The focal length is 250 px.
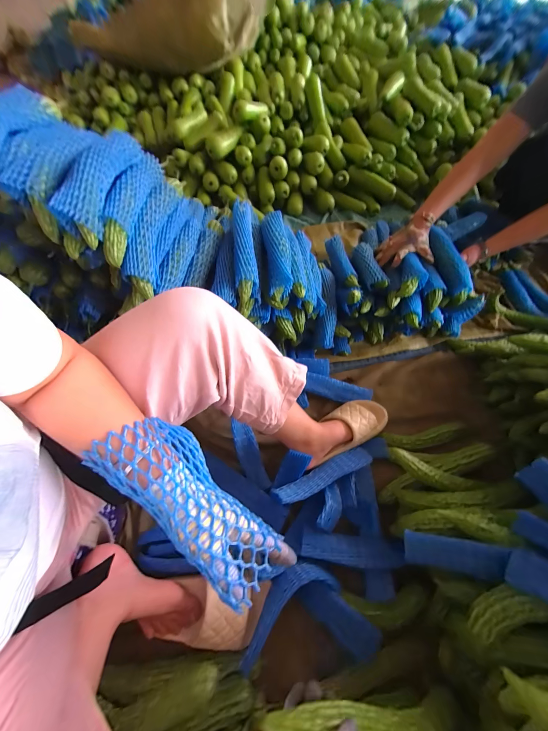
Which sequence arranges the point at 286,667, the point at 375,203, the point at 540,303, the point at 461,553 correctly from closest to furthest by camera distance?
the point at 461,553
the point at 286,667
the point at 540,303
the point at 375,203

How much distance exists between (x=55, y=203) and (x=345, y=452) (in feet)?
2.25

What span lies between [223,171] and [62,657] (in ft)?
4.41

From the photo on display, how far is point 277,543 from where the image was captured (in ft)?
0.95

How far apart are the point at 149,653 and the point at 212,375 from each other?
520 mm

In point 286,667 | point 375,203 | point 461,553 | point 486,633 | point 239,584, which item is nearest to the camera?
point 239,584

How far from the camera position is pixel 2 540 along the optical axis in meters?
0.19

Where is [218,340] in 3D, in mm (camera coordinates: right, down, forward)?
(-69, -31, 313)

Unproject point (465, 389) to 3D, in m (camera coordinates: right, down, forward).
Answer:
(0.525, 0.067, 0.693)

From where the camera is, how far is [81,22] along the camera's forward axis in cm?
125.4

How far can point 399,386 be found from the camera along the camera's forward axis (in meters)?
0.70

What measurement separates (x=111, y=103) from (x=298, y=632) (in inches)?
78.49

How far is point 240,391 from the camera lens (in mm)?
388

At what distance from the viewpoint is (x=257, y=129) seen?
3.171 ft

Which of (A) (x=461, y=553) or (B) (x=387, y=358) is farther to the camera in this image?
(B) (x=387, y=358)

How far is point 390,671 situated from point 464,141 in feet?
5.67

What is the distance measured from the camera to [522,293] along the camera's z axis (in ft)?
2.78

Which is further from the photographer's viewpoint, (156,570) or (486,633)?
(156,570)

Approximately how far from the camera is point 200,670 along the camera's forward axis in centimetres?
35.4

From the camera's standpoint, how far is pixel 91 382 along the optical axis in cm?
27.2

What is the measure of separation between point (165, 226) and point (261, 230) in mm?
213

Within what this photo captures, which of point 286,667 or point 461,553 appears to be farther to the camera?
point 286,667

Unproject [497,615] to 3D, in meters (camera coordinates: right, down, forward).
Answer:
(0.290, 0.323, 0.326)
